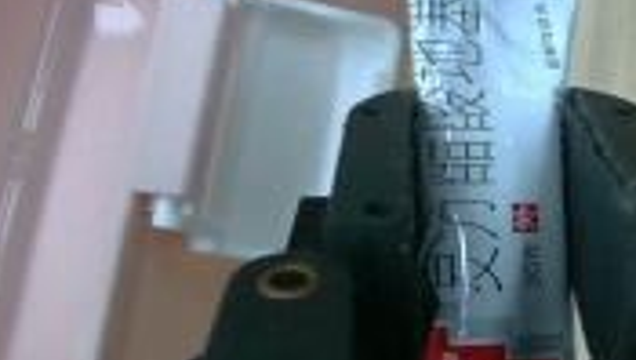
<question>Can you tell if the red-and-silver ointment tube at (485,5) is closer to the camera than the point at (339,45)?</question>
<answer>Yes.</answer>
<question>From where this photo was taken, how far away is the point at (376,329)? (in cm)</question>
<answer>7.3 cm.</answer>
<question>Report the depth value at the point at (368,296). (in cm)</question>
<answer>7.2 cm.</answer>
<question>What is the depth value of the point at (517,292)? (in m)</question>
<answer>0.082 m.</answer>
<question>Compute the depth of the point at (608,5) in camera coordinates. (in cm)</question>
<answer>22.7 cm.</answer>
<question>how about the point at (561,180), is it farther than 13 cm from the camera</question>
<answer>No.</answer>
